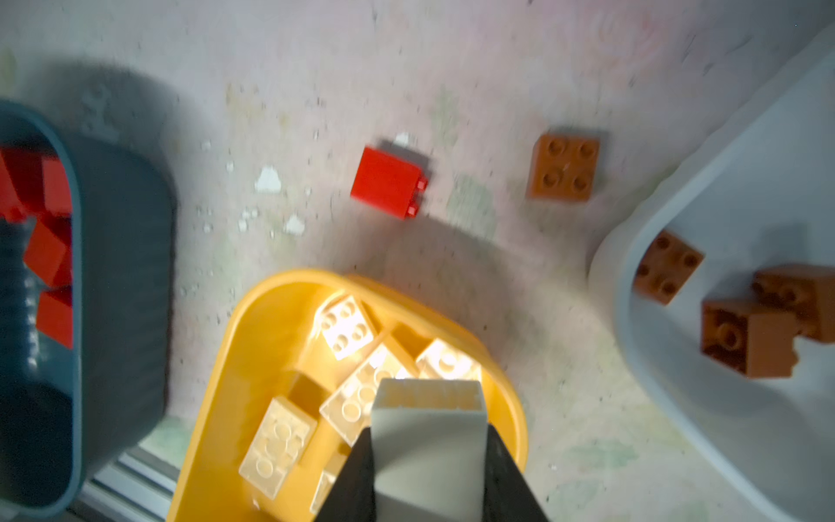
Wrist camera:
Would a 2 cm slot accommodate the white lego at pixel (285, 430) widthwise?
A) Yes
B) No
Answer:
B
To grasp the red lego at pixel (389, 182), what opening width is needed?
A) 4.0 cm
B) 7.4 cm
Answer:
A
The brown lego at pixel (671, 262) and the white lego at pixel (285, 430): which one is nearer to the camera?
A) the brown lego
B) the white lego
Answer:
A
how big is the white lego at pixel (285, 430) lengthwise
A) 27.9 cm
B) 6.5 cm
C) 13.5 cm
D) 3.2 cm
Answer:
B
